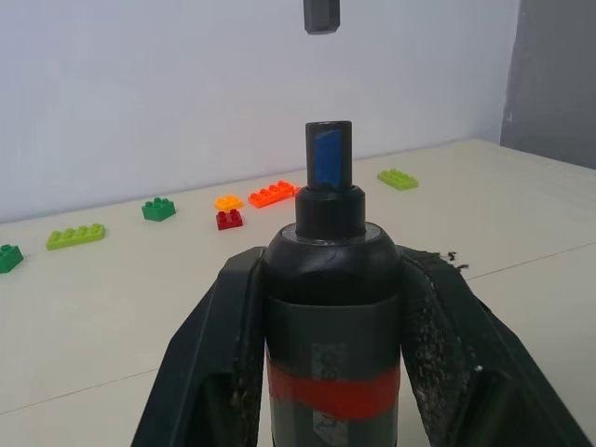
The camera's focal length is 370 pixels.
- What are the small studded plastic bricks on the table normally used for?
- They are normally used as toys that interlock to build models and structures.
- How far back from the lens is the spot at pixel 147,367, in centimeters? No need to be exact. Tell me briefly.
- 26 cm from the camera.
- The spot @ 331,306 closer than the spot at pixel 29,431?
- Yes.
- Where along the depth axis is the spot at pixel 70,192, counting from the camera, in centimeters? No need to be exact. Tell me briefly.
- 56 cm, roughly.
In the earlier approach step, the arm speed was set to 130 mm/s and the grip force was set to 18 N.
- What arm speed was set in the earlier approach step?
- 130 mm/s.
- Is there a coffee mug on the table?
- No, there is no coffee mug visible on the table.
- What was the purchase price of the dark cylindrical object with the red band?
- The price of that object cannot be determined from the photo.
- Distance of the spot at pixel 15,188 from the lens, in centimeters? No need to be exact. Tell me briefly.
- About 54 cm.
